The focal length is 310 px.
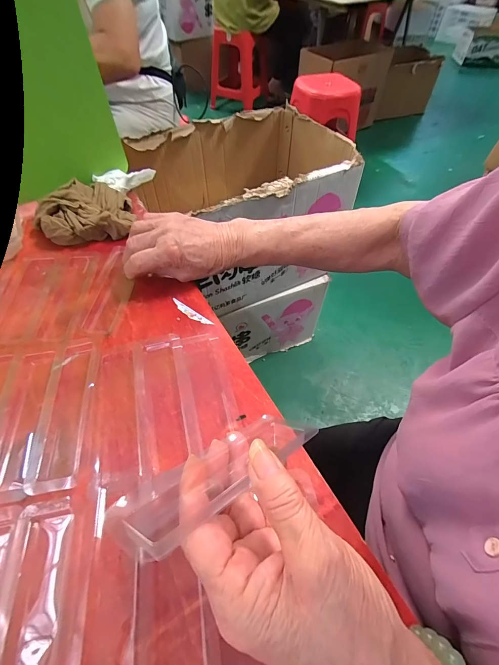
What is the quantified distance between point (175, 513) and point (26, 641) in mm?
141

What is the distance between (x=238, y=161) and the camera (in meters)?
0.885

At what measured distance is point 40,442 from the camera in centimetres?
25.7

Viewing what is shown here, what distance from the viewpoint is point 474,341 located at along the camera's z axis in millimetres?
263

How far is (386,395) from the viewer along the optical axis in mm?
1037

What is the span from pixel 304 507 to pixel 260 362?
0.938 meters

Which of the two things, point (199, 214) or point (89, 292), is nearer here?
point (89, 292)

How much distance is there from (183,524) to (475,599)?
0.667 ft

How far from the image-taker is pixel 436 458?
25.4cm

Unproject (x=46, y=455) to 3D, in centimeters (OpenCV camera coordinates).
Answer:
(-16.5, 10.0, 25.0)

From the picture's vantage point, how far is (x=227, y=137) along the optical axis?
32.37 inches

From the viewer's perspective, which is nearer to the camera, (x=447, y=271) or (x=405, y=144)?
(x=447, y=271)

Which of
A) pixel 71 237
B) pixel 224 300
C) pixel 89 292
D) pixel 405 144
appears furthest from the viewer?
pixel 405 144

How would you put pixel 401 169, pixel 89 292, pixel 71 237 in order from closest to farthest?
pixel 89 292 < pixel 71 237 < pixel 401 169

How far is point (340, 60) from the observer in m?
1.735

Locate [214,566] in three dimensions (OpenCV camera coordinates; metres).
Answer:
(-0.017, 0.111, 0.145)

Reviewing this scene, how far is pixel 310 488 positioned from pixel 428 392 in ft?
0.455

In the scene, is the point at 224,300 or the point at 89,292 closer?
the point at 89,292

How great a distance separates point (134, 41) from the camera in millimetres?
715

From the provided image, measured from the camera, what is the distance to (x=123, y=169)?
0.478 metres

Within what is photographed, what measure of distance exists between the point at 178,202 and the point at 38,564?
855 mm

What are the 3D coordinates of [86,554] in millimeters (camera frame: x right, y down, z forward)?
(-115, 157, 216)

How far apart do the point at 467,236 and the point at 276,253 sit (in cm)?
18.3
